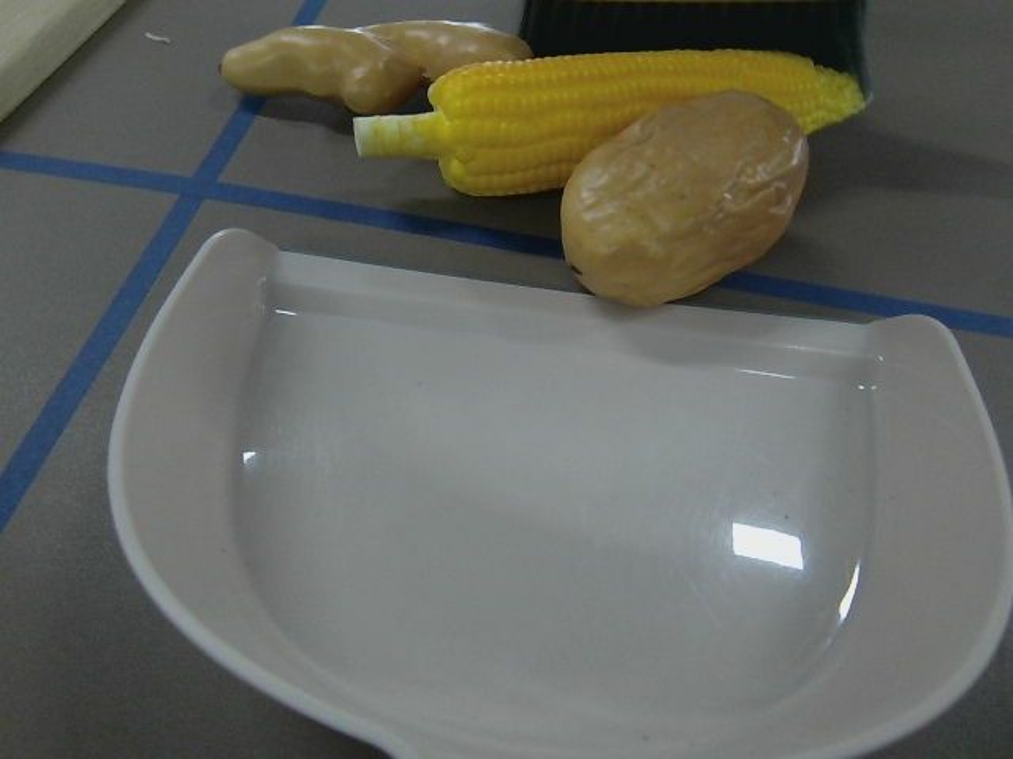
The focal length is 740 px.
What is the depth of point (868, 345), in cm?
25.0
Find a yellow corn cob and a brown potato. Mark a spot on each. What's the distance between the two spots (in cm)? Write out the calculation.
Yellow corn cob: at (508, 127), depth ≈ 24.9 cm
Brown potato: at (684, 198), depth ≈ 22.4 cm
Offset in the image plane ≈ 6.1 cm
Depth offset = 24.9 - 22.4 = 2.5 cm
Total distance = √(offset in the image plane² + depth offset²) = √(6.1² + 2.5²) = 6.6 cm
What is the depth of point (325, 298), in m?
0.255
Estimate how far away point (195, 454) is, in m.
0.214
